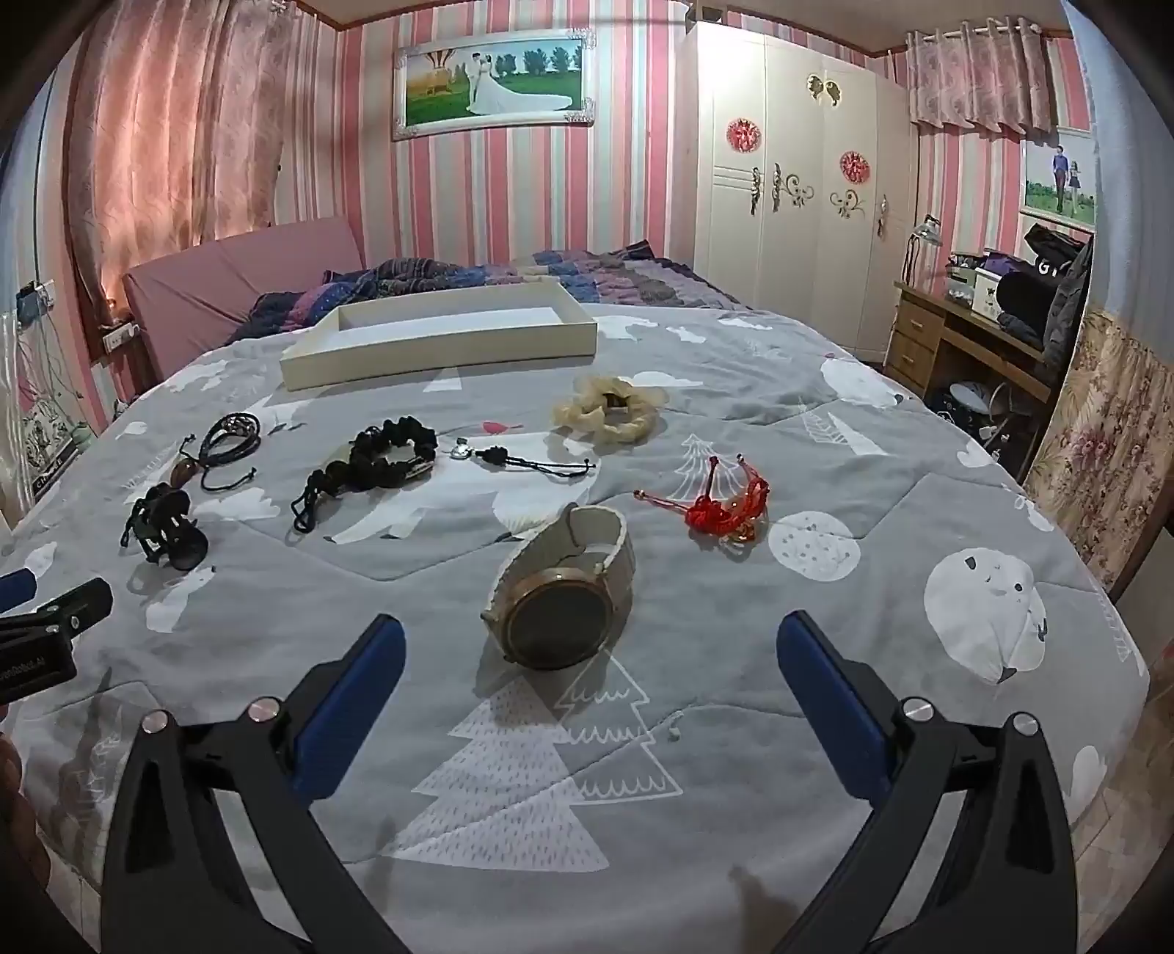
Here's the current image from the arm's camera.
Question: I'm about to grab the cream scrunchie located at <596, 395>. How wide is it (mm)?
Answer: About 63mm across.

Question: Seen from the camera, which is farther off, the box located at <389, 323> or the cream scrunchie located at <596, 395>?
Answer: The box is further.

